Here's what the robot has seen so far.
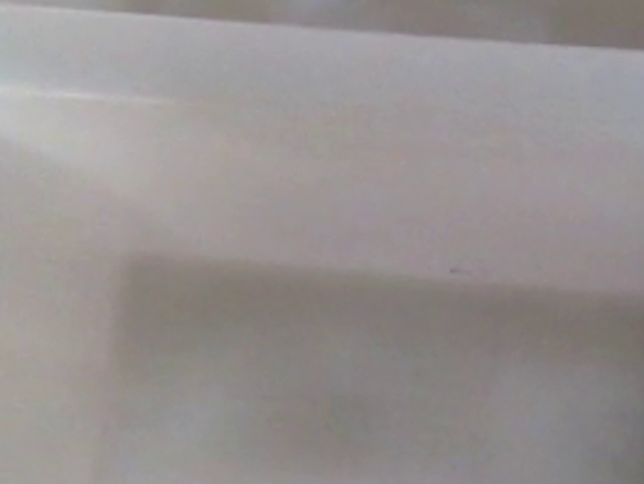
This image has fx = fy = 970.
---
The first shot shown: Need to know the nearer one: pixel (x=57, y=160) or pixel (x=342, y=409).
pixel (x=57, y=160)
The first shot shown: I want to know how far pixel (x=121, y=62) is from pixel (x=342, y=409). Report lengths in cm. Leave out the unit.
8.2
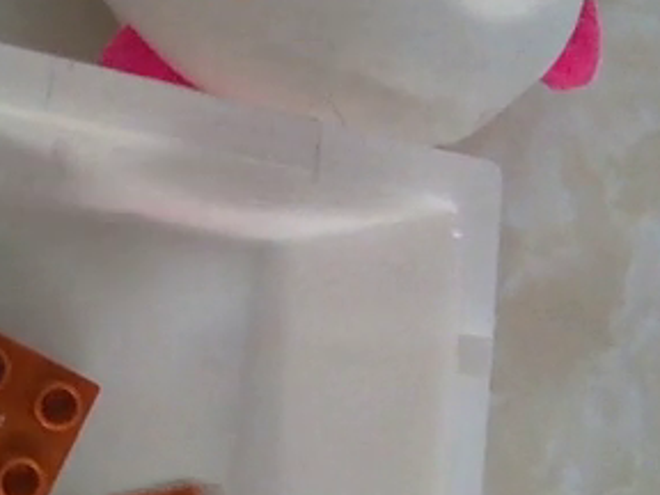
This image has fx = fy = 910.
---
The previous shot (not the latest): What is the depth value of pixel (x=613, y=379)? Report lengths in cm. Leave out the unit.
16.4
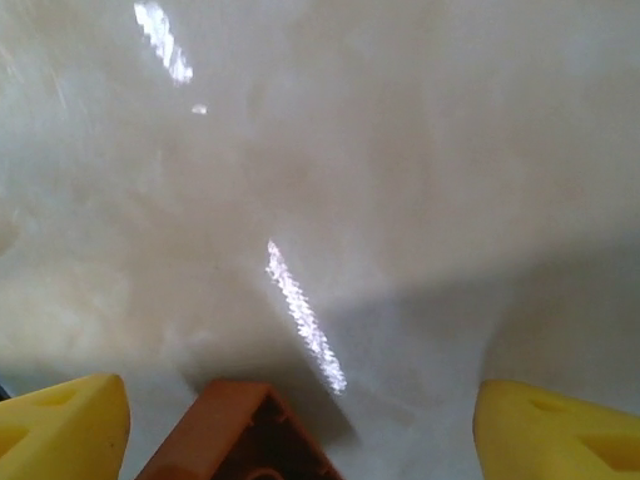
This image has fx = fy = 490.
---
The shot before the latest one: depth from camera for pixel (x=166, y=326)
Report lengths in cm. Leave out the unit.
21.0
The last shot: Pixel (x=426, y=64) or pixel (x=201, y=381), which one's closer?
pixel (x=426, y=64)
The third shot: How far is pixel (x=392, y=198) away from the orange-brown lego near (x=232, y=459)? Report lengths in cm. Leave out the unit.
5.0
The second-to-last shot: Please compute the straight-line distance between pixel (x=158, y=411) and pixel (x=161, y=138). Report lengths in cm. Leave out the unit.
9.3
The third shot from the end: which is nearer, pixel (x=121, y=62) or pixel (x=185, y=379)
pixel (x=121, y=62)
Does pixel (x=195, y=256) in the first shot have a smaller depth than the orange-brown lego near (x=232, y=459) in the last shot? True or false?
False.
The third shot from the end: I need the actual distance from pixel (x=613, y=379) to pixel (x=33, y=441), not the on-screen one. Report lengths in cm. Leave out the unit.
9.6
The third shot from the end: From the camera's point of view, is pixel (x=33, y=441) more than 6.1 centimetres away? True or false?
True.
